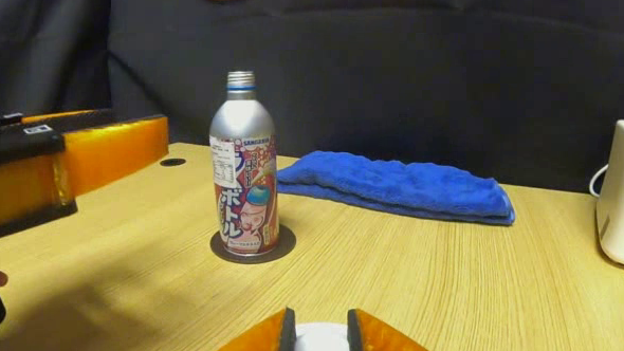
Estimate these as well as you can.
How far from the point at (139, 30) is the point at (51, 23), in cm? 24.8 centimeters
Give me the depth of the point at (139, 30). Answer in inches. 28.5 inches
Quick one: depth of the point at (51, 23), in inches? 21.7 inches
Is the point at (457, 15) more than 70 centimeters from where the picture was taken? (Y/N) N
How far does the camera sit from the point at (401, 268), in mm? 309 millimeters
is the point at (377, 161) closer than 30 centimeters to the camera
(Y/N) N
